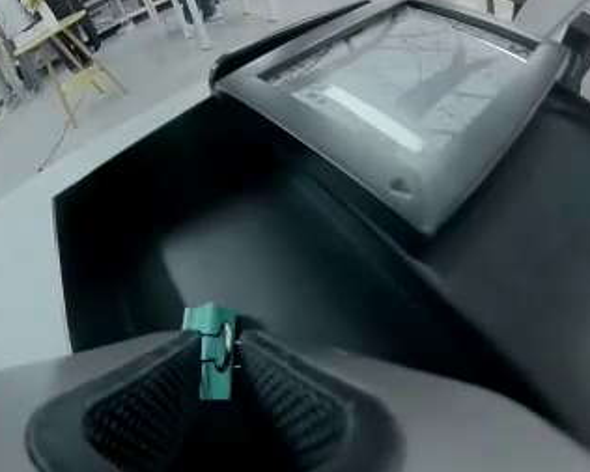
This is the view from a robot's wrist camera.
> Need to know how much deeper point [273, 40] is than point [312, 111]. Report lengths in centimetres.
4.6 cm
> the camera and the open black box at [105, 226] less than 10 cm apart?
No
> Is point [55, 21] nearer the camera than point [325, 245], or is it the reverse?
Point [325, 245]
